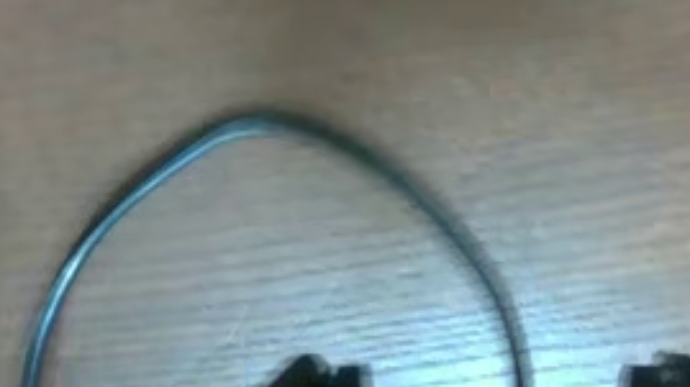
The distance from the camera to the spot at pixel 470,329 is 22.3 centimetres.
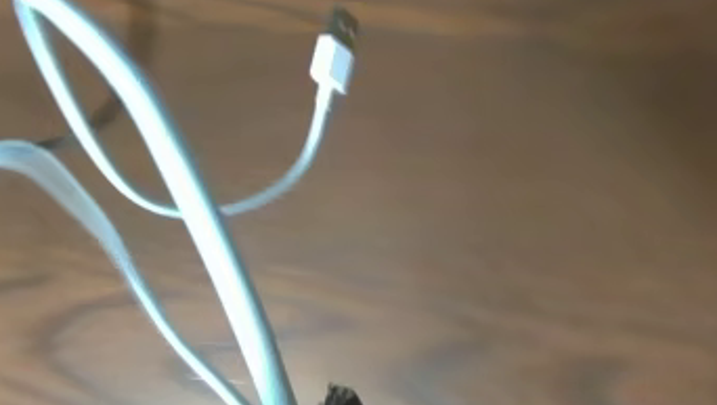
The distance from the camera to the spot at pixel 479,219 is 40.8 centimetres.
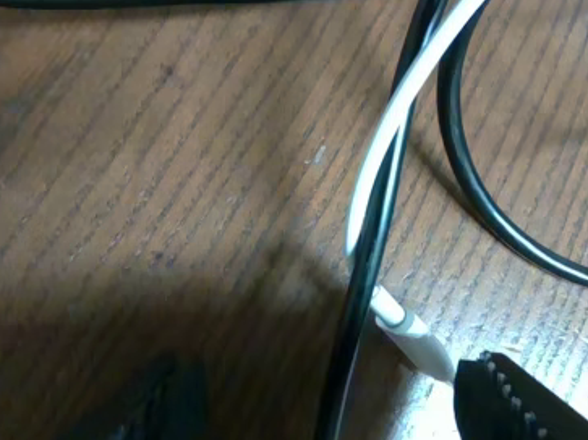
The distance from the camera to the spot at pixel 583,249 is 12.2 centimetres.
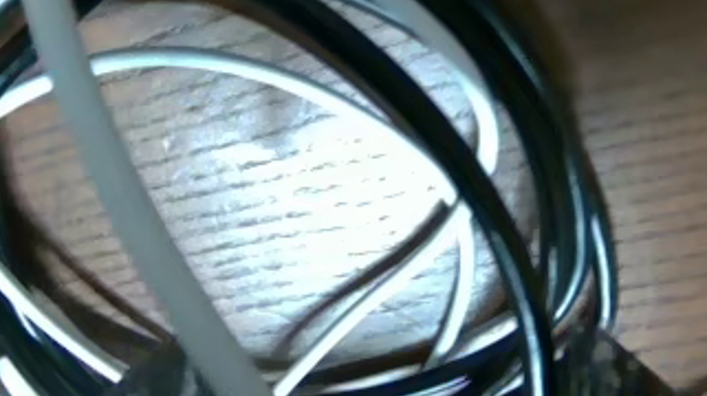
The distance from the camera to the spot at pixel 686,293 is 13.1 centimetres.
